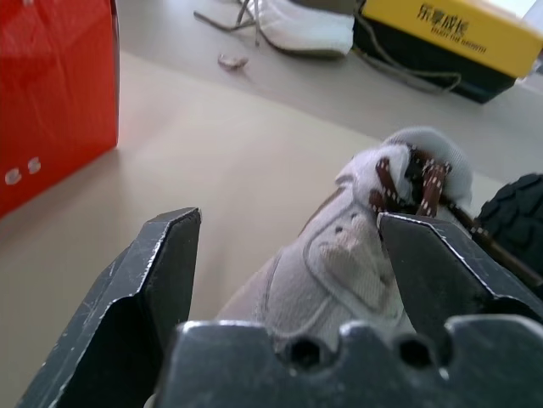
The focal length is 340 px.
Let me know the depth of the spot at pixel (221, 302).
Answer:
123 mm
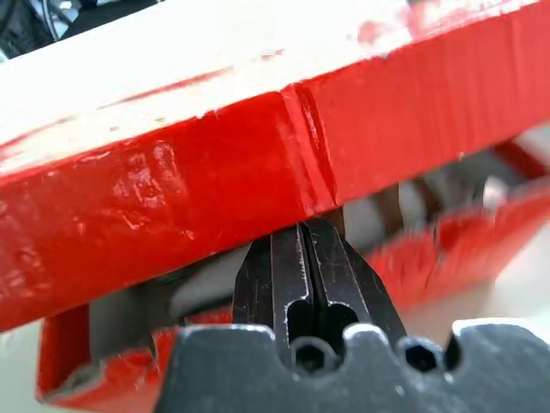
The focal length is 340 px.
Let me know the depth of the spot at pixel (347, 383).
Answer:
48 mm
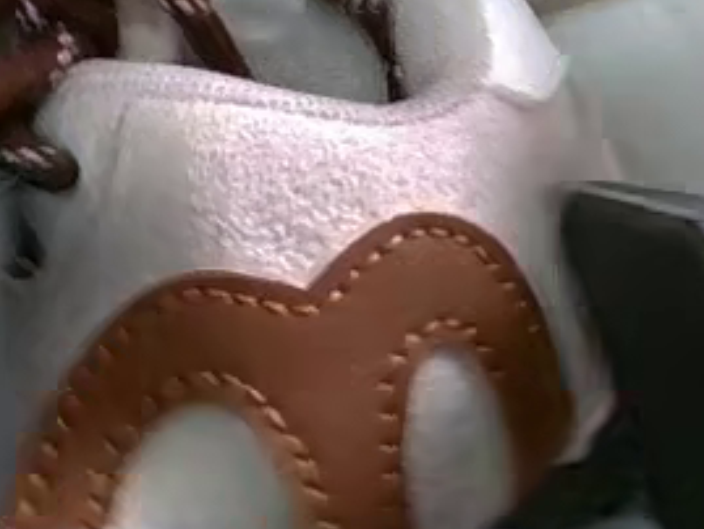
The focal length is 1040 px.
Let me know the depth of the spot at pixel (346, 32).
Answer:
123 mm
